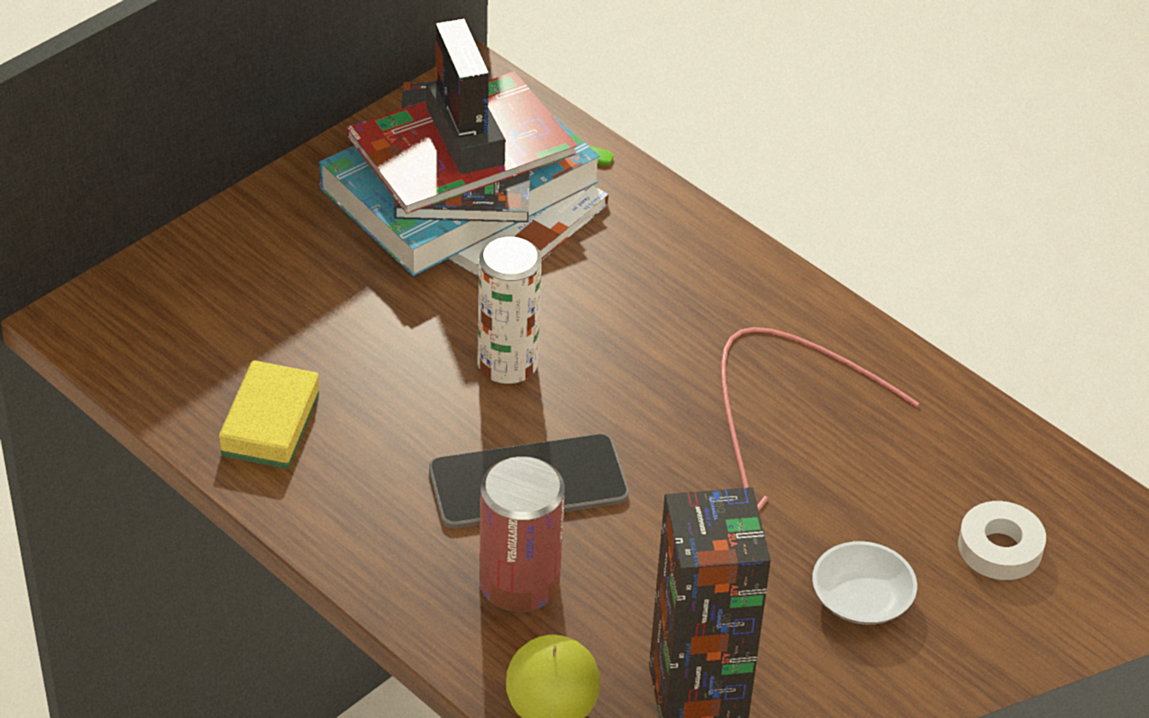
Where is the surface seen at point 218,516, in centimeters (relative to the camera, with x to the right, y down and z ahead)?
(-29.9, 13.2, 218.3)

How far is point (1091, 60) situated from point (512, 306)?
213.3 centimetres

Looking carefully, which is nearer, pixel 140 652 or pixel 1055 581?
pixel 1055 581

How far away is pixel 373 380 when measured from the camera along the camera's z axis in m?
2.282

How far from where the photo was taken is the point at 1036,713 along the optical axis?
2.038m

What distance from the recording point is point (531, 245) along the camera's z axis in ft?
7.266

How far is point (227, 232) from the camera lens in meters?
2.409

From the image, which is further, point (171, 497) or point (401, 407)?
point (171, 497)

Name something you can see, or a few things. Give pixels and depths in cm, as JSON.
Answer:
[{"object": "phone", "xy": [571, 457], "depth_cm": 221.5}]

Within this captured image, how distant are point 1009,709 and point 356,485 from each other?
0.573 meters

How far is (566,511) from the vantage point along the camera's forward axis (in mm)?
2180

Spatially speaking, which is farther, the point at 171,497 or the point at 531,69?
the point at 531,69

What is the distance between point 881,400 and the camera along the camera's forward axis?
228.7cm

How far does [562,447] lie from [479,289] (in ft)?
0.500

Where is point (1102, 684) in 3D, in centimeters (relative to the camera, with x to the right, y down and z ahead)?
(41.9, 25.8, 206.0)

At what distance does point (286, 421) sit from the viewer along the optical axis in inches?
86.87

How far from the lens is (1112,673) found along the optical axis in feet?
6.784

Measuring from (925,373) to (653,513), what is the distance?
0.985 feet
